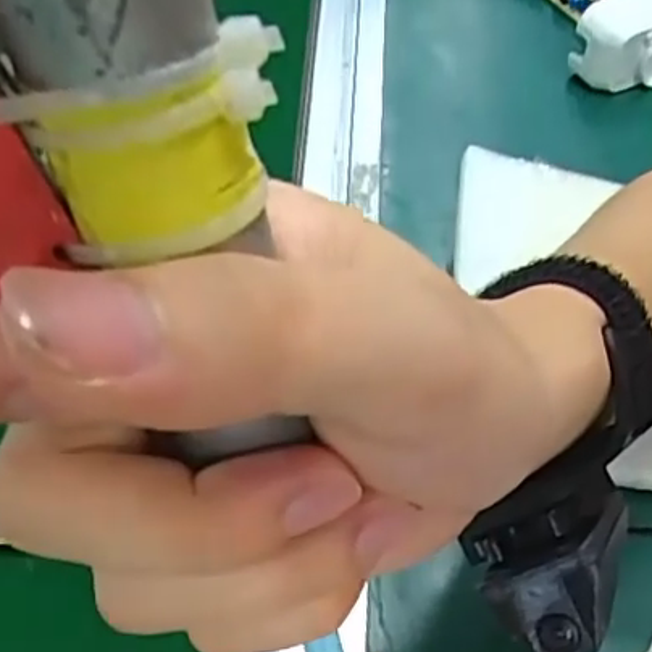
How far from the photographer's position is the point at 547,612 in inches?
8.34

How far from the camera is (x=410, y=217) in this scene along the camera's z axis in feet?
1.567

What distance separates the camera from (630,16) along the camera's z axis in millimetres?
529

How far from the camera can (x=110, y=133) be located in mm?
115

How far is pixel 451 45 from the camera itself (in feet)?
1.933

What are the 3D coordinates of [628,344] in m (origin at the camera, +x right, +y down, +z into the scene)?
(0.072, 0.004, 0.213)

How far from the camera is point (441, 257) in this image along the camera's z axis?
0.461m

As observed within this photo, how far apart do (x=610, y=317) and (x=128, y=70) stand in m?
0.137

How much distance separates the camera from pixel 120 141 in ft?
0.380

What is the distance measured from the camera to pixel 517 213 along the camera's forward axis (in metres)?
0.437

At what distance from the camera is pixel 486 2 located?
0.622 meters

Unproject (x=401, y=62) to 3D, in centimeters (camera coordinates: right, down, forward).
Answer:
(4.7, -15.0, 56.2)

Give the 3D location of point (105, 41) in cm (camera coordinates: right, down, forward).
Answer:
(-2.3, -3.0, 11.0)
